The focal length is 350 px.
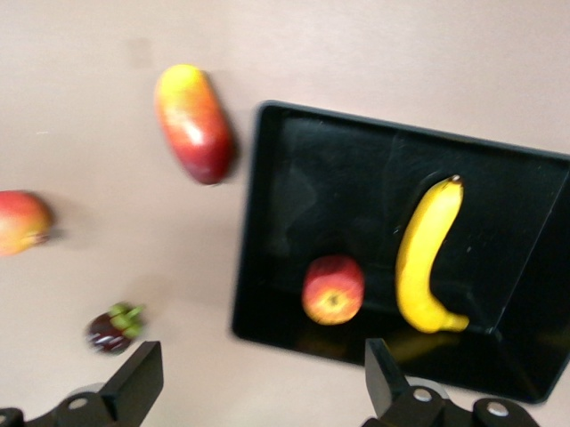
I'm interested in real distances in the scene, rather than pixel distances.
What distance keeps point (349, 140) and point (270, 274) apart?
7.56 inches

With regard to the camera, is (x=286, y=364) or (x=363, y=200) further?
(x=286, y=364)

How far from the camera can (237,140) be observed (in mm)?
386

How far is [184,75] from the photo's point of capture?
33.1 cm

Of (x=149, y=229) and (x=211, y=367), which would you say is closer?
(x=149, y=229)

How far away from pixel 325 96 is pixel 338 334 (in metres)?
0.258

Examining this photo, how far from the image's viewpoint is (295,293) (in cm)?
44.0

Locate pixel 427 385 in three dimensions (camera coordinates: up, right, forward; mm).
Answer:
(-54, 45, 110)

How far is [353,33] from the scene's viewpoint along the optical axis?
33.3cm

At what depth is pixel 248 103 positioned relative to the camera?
0.370m

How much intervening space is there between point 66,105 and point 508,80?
47.4 centimetres

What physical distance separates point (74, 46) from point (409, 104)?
14.34 inches

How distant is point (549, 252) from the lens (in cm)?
35.9

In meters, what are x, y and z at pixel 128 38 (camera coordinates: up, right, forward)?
(0.190, -0.169, 0.363)

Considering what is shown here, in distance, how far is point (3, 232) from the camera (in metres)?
0.394

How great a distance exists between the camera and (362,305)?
0.436m

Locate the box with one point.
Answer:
(267, 179)
